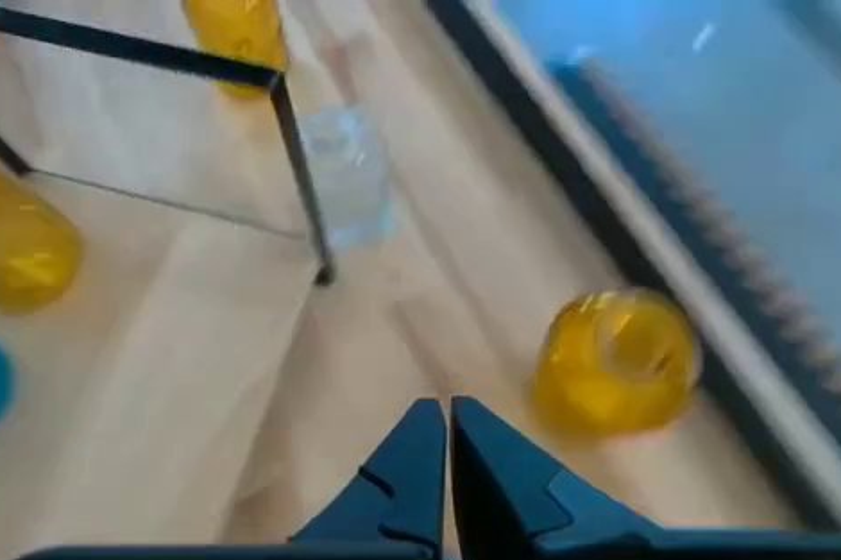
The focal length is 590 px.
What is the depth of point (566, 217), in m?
0.392
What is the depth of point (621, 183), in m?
0.384
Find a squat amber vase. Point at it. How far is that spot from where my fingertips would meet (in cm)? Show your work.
Where the fingertips would meet: pixel (445, 423), depth ≈ 10.9 cm
Squat amber vase: pixel (618, 364), depth ≈ 26.1 cm
Ahead = object depth - fingertip depth = 26.1 - 10.9 = 15.2 cm
Right of the fingertips ≈ 9.2 cm
Down from the fingertips ≈ 0.0 cm
Straight-line distance = sqrt(ahead^2 + right^2 + down^2) = sqrt(15.2^2 + 9.2^2 + 0.0^2) = 17.8 cm
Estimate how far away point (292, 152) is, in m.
0.250
